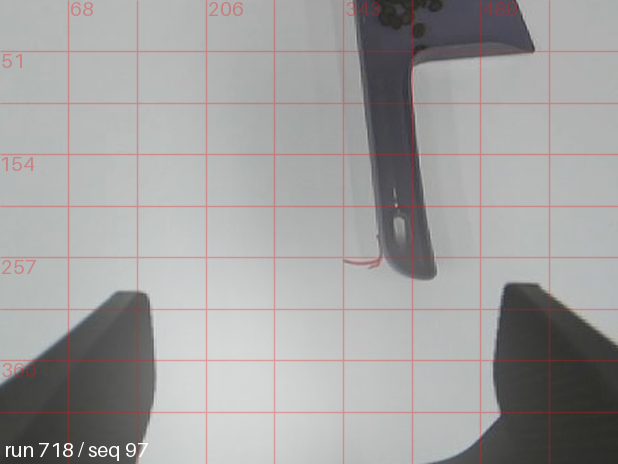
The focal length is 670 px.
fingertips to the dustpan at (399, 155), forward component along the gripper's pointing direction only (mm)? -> 291
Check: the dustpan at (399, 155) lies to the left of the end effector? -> no
